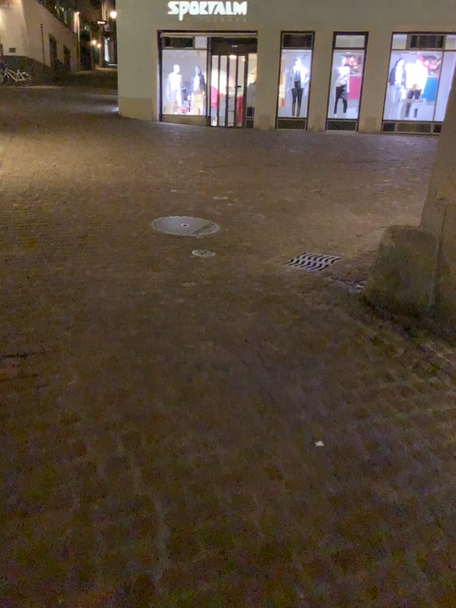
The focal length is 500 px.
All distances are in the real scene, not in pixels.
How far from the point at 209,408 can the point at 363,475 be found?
0.70 metres

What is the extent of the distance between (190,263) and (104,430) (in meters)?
2.12

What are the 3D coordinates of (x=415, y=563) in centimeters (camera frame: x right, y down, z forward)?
(59, 83, 157)

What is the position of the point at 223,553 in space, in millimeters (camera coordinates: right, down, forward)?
(-12, 782, 1531)

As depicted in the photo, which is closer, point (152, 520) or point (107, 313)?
point (152, 520)

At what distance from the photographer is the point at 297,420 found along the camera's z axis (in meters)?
2.19

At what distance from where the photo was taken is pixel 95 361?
251cm

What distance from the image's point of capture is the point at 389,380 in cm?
258

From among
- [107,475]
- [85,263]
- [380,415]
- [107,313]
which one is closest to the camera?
[107,475]

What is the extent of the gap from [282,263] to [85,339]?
6.42 feet

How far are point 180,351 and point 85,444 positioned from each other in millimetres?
836

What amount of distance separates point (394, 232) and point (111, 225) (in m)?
2.64

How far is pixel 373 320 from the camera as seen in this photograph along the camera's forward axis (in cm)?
318

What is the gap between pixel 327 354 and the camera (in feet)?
9.06

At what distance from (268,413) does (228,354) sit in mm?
528

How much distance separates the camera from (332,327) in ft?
10.0

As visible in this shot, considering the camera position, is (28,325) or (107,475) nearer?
(107,475)

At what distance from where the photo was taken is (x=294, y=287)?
11.9 feet

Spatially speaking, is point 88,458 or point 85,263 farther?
point 85,263

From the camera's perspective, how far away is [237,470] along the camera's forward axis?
187cm

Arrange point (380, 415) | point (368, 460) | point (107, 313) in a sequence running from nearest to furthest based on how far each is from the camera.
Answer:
point (368, 460) → point (380, 415) → point (107, 313)

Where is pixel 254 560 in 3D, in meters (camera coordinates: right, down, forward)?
(0.08, 0.80, 1.52)

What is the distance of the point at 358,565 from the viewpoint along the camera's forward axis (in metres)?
1.54
